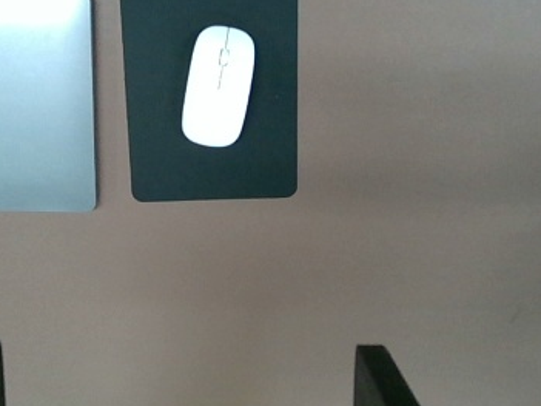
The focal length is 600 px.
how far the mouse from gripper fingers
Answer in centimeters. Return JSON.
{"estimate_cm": 40.4}
